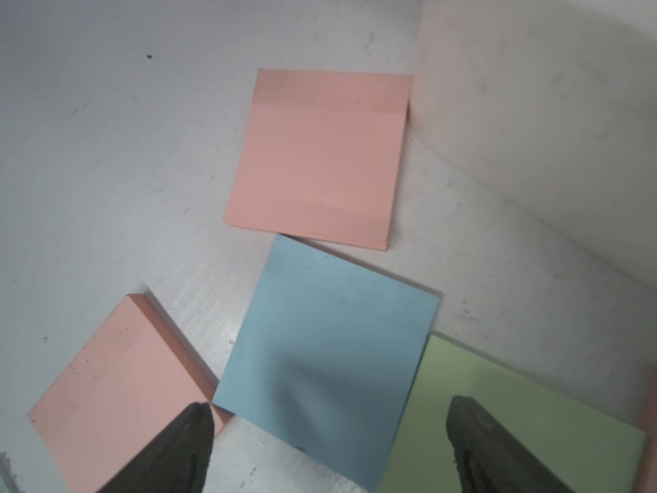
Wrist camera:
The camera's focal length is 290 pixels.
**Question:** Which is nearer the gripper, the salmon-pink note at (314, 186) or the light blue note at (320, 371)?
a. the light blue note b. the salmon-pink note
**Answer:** a.

